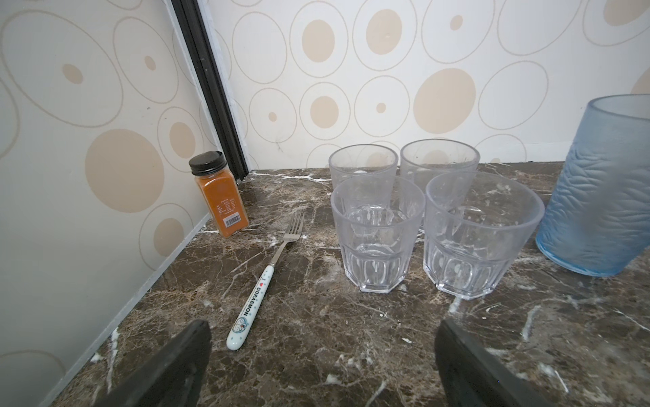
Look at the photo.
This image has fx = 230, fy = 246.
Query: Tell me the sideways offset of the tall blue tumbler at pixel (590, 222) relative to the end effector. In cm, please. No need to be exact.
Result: right 24
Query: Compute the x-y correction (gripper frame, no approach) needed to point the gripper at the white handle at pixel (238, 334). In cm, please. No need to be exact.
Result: left 7, down 10
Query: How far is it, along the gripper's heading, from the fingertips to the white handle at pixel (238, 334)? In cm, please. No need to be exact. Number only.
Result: 7
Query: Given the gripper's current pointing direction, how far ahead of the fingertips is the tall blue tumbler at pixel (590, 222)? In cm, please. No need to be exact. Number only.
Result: 11
